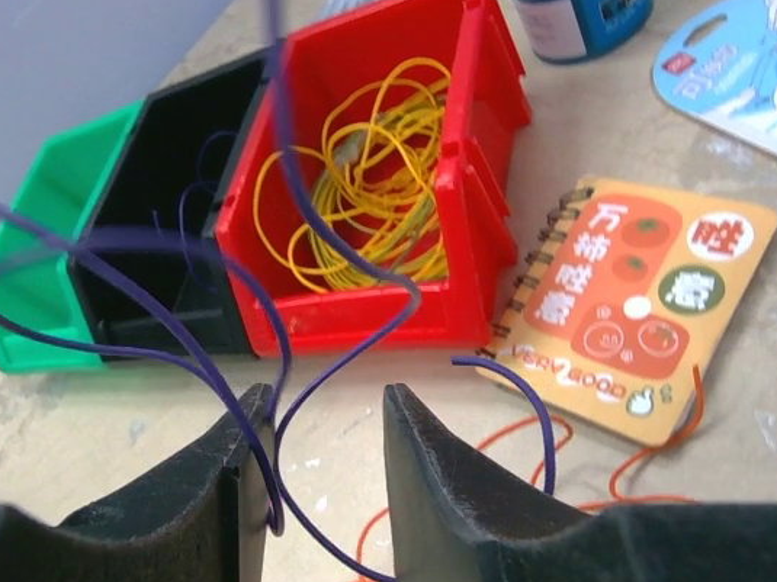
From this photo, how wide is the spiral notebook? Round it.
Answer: roughly 8 cm
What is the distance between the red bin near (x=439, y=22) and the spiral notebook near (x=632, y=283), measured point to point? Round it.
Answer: roughly 17 cm
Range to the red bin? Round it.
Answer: roughly 32 cm
